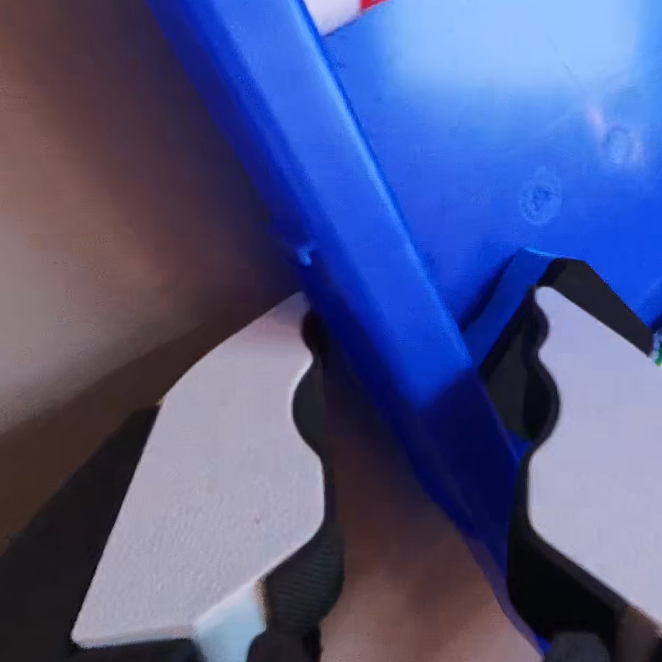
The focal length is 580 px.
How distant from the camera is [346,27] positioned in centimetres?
13.0

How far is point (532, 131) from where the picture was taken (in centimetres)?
15.4

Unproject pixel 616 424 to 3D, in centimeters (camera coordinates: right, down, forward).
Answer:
(4.4, 1.4, 8.2)

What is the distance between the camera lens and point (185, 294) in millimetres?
138

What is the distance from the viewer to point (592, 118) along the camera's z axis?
0.522ft

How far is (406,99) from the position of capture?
140mm

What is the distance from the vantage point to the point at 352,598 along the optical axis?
0.600 ft

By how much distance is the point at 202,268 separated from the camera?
0.452 ft

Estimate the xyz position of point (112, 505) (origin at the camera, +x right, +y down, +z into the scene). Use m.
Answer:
(-0.027, 0.023, 0.082)

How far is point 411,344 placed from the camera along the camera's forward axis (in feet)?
0.342

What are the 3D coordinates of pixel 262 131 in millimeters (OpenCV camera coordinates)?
(-9, -28, 85)

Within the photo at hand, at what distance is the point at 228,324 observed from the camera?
0.144 meters
